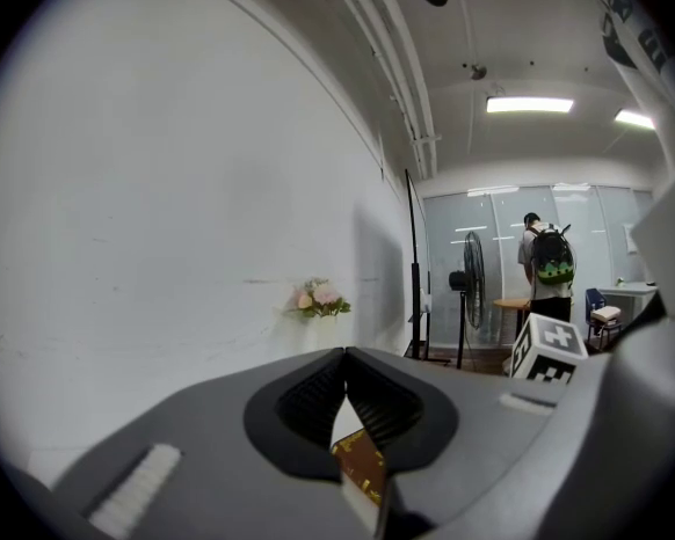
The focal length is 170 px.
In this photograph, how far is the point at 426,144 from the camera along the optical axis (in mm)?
1947

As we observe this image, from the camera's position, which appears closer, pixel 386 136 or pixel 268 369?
pixel 268 369

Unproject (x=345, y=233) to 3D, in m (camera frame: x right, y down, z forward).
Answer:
(0.038, -0.183, 0.862)

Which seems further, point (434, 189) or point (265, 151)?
point (434, 189)

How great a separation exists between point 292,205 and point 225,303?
37.2 cm

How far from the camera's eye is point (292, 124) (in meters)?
0.547

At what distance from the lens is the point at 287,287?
0.528 meters

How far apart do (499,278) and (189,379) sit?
10.283 feet

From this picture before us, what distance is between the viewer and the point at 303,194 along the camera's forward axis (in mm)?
604

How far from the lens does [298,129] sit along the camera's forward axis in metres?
0.578

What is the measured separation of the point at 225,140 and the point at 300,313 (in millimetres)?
558

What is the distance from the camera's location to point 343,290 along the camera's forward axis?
828mm

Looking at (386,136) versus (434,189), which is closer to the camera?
(386,136)

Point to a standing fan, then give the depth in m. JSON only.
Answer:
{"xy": [473, 284], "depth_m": 1.143}

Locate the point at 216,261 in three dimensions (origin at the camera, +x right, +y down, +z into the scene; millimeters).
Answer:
(-272, -18, 347)

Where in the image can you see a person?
[551,307]

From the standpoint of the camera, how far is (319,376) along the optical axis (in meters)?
0.082

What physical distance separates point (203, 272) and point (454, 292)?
288.1 centimetres

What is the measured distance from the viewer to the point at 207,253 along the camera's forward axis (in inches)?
12.96
